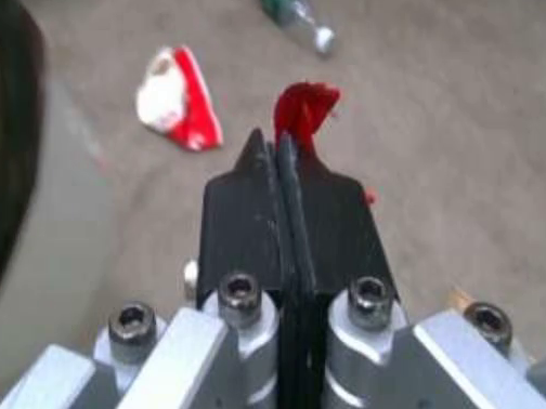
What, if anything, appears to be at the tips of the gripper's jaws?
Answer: A crumpled, bright red piece of material appears to be at the tips of the jaws.
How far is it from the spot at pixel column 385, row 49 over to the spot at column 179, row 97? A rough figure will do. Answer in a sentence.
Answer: They're about 300mm apart.
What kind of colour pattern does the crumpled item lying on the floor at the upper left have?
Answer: Red and white patches
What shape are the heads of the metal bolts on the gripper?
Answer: Round, like short cylinders
